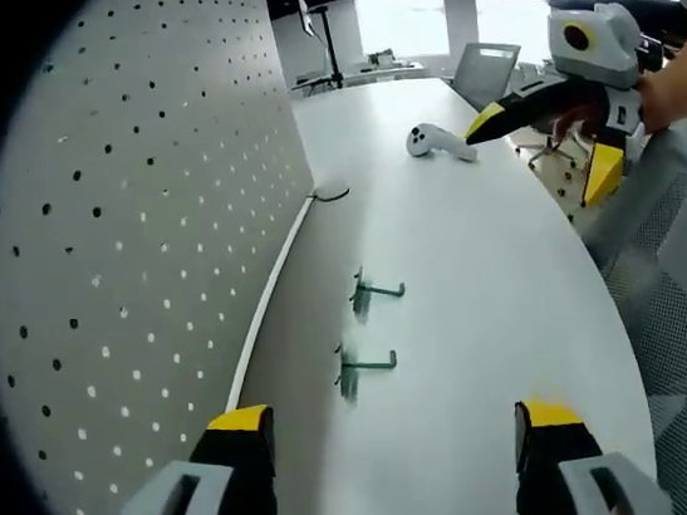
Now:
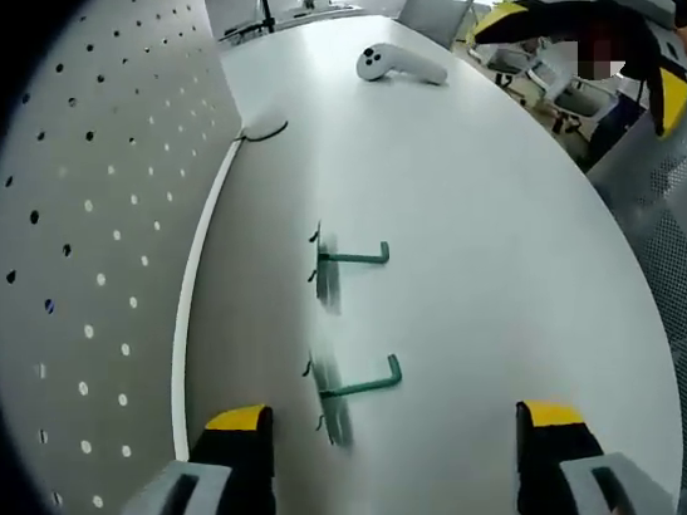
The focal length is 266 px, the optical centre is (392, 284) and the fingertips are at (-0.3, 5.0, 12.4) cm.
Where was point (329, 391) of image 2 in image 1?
[348, 363]
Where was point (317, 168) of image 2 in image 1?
[367, 228]
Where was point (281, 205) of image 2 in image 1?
[338, 254]
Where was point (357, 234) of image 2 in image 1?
[386, 276]
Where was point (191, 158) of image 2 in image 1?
[261, 202]
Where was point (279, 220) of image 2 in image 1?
[334, 264]
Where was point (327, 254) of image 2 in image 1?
[363, 286]
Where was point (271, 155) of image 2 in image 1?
[336, 214]
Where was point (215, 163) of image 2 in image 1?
[292, 214]
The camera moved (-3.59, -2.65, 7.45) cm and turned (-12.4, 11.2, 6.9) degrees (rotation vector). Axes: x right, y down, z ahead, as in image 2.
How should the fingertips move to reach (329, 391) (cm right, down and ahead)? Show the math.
Match in image 1: (348, 363)
Lens distortion: small
Corrected for the turn = (348, 363) rotated by (12.4, -11.2, -6.9) degrees = (302, 313)
Shift in y = 313 − 391 = -78 px
Pixels from centre = 313 − 284 = 29 px
Depth = (focal length × move down − pixels from centre × move ahead) / shift = (266 × (-2.65) − 29 × 7.45) / (-78) = (-704.9 − 216.05) / (-78) = -920.95 / (-78) = 11.8 cm
Right of the camera ≈ -3.0 cm
Down from the camera ≈ 5.1 cm
Offset = (right, down, depth) − fingertips = (-3.0, 5.1, 11.8) − (-0.3, 5.0, 12.4) = (-2.7, 0.1, -0.6) cm
Between the fingers? maybe
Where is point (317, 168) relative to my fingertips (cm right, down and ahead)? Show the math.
Match in image 1: (367, 228)
Lens distortion: too large to triangulate
Depth ≈ 19.7 cm
Right of the camera ≈ -6.2 cm
Down from the camera ≈ -9.4 cm
Offset = (right, down, depth) − fingertips = (-6.2, -9.4, 19.7) − (-0.3, 5.0, 12.4) = (-5.9, -14.4, 7.3) cm
Between the fingers? no
